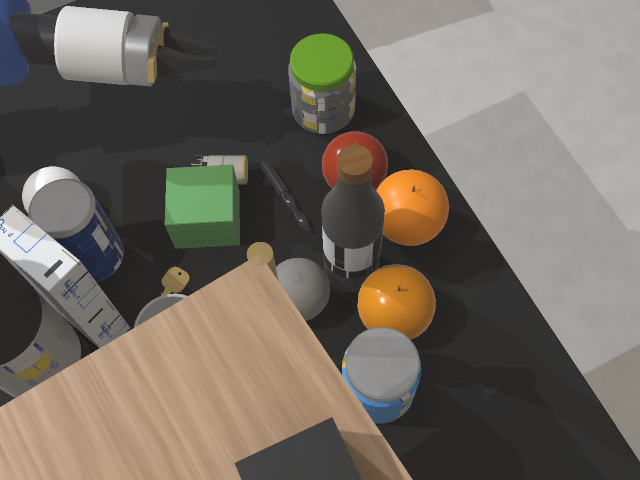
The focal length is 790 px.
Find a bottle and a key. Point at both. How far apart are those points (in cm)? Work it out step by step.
Bottle: at (352, 222), depth: about 72.4 cm
Key: at (174, 280), depth: about 87.2 cm
Difference in the image plane: about 19.9 cm
Depth difference = 87.2 - 72.4 = 14.8 cm
Straight-line distance = sqrt(difference in the image plane^2 + depth difference^2) = sqrt(19.9^2 + 14.8^2) = 24.8 cm
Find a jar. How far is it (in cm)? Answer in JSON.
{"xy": [382, 372], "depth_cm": 72.5}
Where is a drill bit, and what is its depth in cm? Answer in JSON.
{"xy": [284, 194], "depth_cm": 90.6}
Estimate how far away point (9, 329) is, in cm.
64.4
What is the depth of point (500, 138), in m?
1.952
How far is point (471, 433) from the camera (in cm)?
79.7
